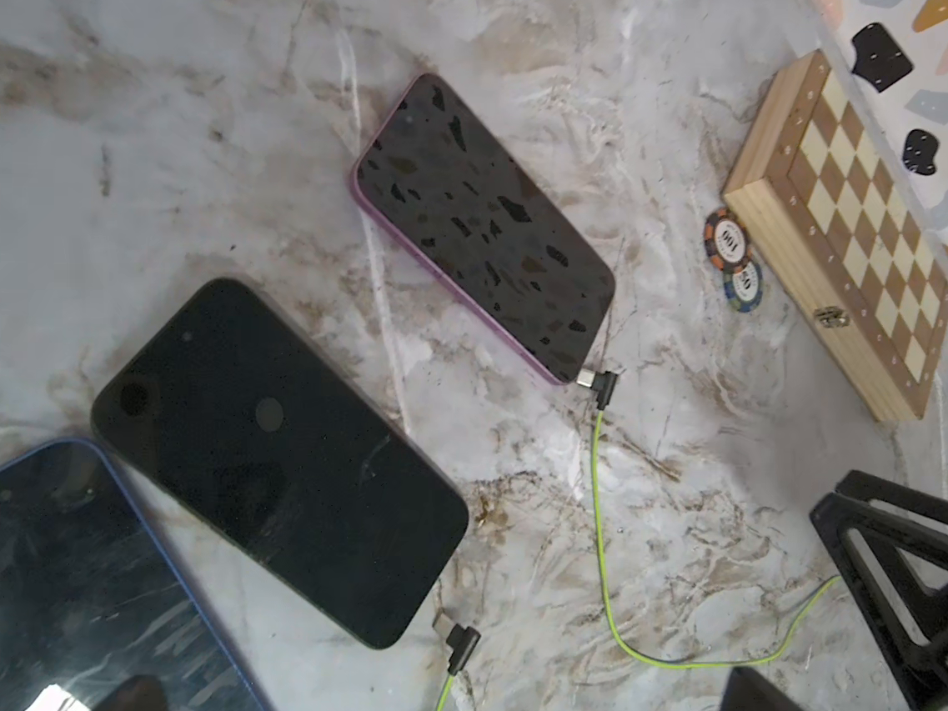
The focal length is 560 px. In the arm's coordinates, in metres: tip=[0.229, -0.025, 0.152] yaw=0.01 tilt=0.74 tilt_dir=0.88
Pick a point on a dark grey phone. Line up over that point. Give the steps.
Dark grey phone: pixel (23, 597)
Going straight down, the gripper lands at: (262, 552)
Offset right in the image ≈ -0.071 m
Offset up in the image ≈ -0.005 m
Image right, in the arm's axes = (cos(yaw), sin(yaw)) = (cos(0.01), sin(0.01)) = (1.000, 0.010)
Image up, in the arm's axes = (-sin(yaw), cos(yaw)) = (-0.010, 1.000)
Move = offset right × image right + offset up × image up = -0.071 × (1.000, 0.010) + (-0.005) × (-0.010, 1.000) = (-0.071, -0.006) m
New position = tip + move = (0.229, -0.025) + (-0.071, -0.006) = (0.158, -0.031) m
Distance to move = √((-0.071)² + (-0.006)²) = 0.071 m
Lined up already (within 0.02 m)? 0.071 ≥ 0.02, so no
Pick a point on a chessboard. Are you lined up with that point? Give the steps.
Chessboard: pixel (813, 193)
Going straight down, the gripper lands at: (262, 552)
Offset right in the image ≈ 0.338 m
Offset up in the image ≈ 0.186 m
Image right, in the arm's axes = (cos(yaw), sin(yaw)) = (cos(0.01), sin(0.01)) = (1.000, 0.010)
Image up, in the arm's axes = (-sin(yaw), cos(yaw)) = (-0.010, 1.000)
Move = offset right × image right + offset up × image up = 0.338 × (1.000, 0.010) + 0.186 × (-0.010, 1.000) = (0.336, 0.189) m
New position = tip + move = (0.229, -0.025) + (0.336, 0.189) = (0.565, 0.164) m
Distance to move = √(0.336² + 0.189²) = 0.386 m
Lined up (within 0.02 m)? 0.386 ≥ 0.02, so no
